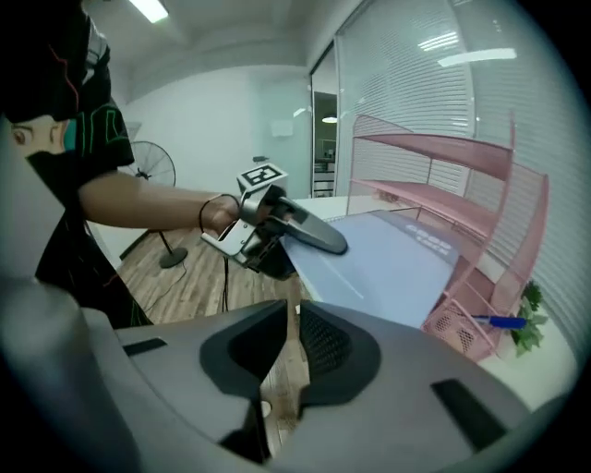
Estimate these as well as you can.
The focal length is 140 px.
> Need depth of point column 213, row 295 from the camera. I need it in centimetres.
Approximately 112.5 centimetres.
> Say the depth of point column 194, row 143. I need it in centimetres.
162.7 centimetres from the camera.
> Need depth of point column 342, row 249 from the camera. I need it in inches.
6.3 inches, roughly.
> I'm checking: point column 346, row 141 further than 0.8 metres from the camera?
yes
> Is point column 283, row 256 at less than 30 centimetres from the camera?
yes
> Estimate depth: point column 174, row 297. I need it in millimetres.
The depth is 1059 millimetres.
